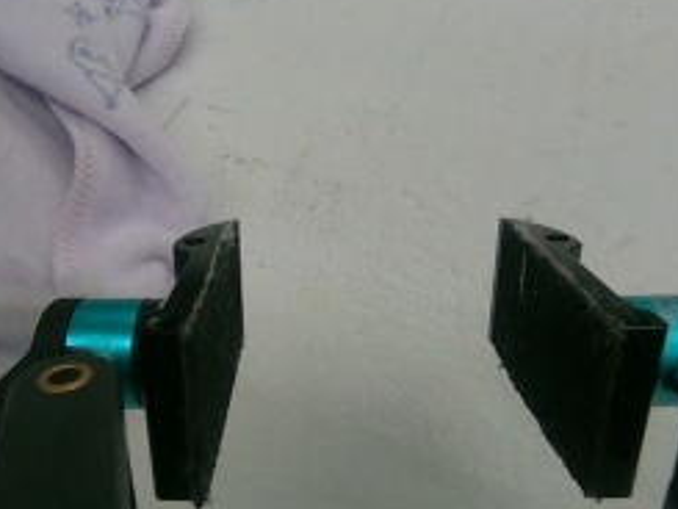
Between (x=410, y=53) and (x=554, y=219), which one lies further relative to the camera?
(x=410, y=53)

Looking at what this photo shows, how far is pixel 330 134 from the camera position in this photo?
198 mm

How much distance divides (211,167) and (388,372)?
0.301ft

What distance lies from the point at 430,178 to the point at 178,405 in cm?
12.6

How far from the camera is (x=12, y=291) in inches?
5.77

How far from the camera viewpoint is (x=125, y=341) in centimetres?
7.7

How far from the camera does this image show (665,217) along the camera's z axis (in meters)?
0.17

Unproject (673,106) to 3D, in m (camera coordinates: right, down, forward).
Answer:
(0.104, -0.046, 0.192)

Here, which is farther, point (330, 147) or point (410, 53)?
point (410, 53)

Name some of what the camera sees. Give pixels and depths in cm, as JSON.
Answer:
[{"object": "white mat", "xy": [496, 67], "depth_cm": 21.1}]

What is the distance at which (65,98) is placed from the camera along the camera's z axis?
168 mm

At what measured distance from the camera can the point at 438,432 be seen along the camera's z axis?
13.5cm

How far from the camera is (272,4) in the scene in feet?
0.82

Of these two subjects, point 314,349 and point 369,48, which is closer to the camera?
point 314,349

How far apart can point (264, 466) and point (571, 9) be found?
19.8 centimetres

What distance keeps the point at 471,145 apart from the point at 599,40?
71 millimetres

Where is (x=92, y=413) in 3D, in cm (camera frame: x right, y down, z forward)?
(-2.5, 1.6, 6.1)

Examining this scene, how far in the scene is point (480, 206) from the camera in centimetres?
17.4
